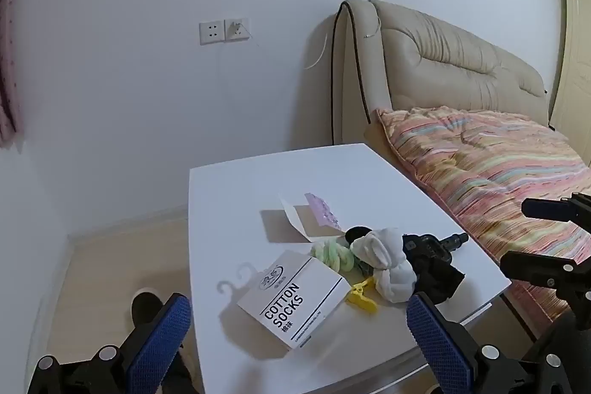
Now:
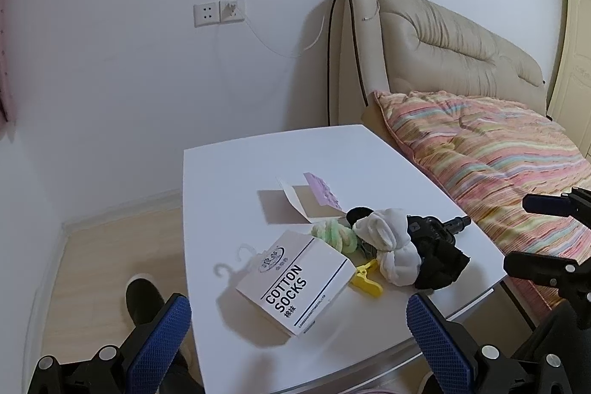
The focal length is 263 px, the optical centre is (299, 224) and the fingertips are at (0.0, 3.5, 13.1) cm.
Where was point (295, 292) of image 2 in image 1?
[292, 308]
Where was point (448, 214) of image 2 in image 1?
[447, 231]
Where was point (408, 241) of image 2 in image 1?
[404, 259]
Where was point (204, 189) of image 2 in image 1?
[208, 208]
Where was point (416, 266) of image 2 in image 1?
[411, 283]
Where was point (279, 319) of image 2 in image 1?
[277, 333]
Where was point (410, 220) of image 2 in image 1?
[406, 239]
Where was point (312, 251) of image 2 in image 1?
[308, 270]
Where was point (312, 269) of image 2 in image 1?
[309, 287]
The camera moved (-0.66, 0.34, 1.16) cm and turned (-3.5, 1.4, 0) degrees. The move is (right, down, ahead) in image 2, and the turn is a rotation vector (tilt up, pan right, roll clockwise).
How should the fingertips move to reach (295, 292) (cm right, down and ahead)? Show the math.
Match in image 1: (292, 308)
Lens distortion: small
Without the rotation = (292, 308) rotated by (3.5, -1.4, 0) degrees = (286, 291)
Disparity in x = 286 - 295 = -9 px, too small to triangulate
Depth by eye ≈ 16.9 cm
Right of the camera = (x - centre x) * depth / focal length = (295 - 299) * 16.9 / 263 = -0.3 cm
Down from the camera = (y - centre y) * depth / focal length = (292 - 224) * 16.9 / 263 = 4.4 cm
Offset = (right, down, depth) - fingertips = (-0.3, 4.4, 16.9) - (0.0, 3.5, 13.1) = (-0.3, 0.9, 3.8) cm
Is that point where the fingertips would close? no
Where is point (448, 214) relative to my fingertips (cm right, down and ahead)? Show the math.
Match in image 1: (447, 231)
Lens distortion: too large to triangulate
Depth by eye ≈ 30.3 cm
Right of the camera ≈ 19.5 cm
Down from the camera ≈ -1.3 cm
Offset = (right, down, depth) - fingertips = (19.5, -1.3, 30.3) - (0.0, 3.5, 13.1) = (19.5, -4.8, 17.2) cm
Is that point where the fingertips would close? no
